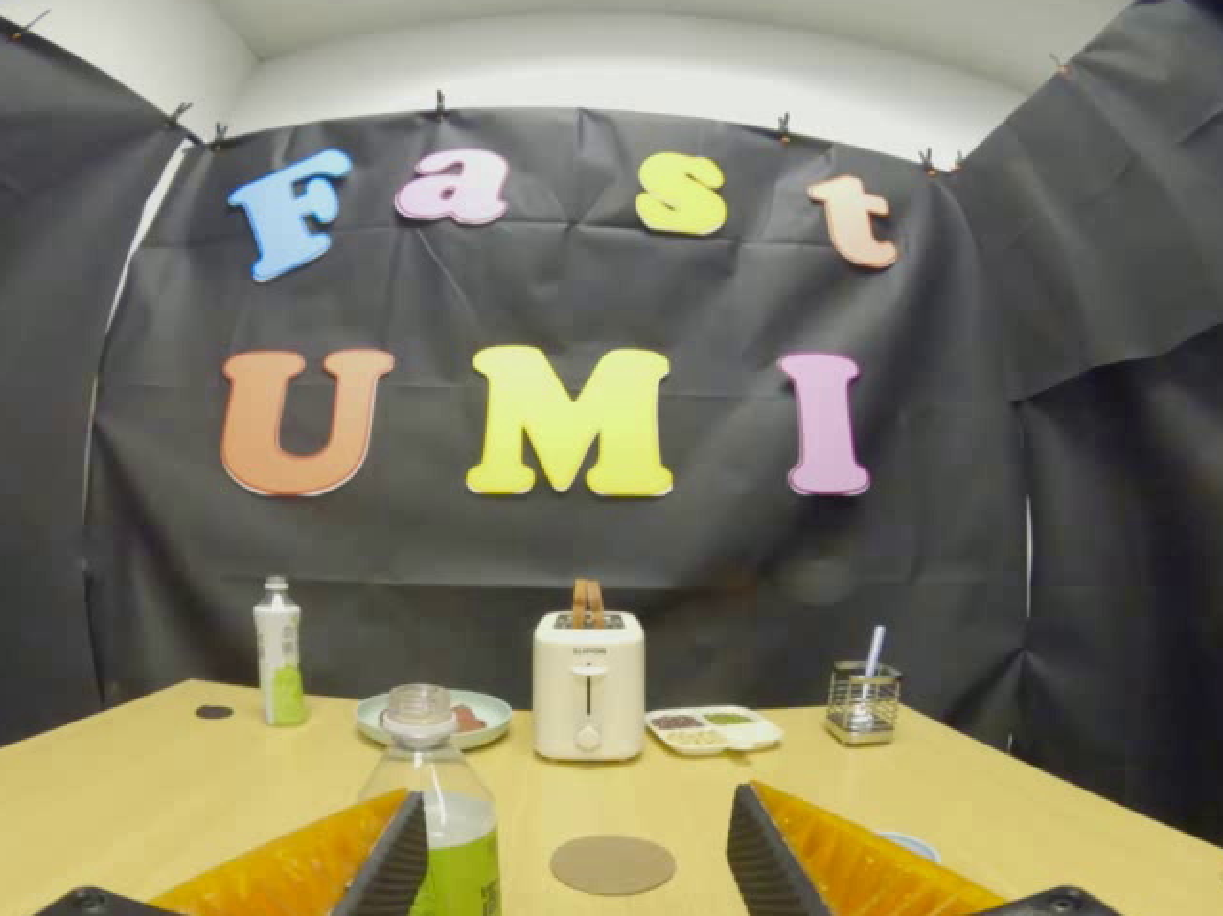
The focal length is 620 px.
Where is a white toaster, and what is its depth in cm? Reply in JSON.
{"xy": [589, 685], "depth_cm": 62.9}
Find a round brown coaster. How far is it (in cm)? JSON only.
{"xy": [610, 865], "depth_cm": 38.9}
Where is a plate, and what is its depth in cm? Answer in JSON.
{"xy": [485, 709], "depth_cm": 78.8}
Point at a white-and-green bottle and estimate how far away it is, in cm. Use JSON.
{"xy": [278, 654], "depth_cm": 67.5}
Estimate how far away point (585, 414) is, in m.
0.969
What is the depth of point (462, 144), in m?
0.961
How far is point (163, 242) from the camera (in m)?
0.867
